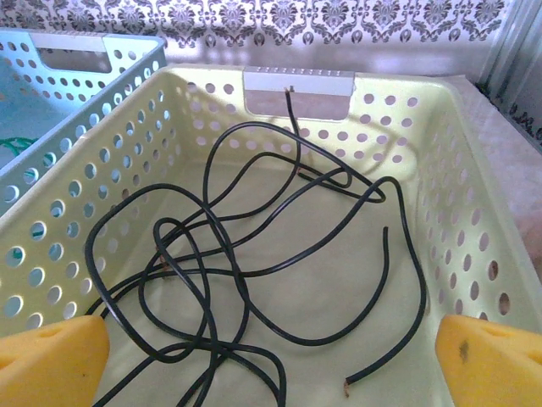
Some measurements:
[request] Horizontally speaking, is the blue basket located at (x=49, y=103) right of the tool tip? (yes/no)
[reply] No
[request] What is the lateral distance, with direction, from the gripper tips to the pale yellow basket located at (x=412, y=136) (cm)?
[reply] 10.4 cm right
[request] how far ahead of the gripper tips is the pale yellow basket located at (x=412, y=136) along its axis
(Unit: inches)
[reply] Around 6.8 in
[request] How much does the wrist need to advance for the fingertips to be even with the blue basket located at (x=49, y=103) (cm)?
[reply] Around 30.0 cm
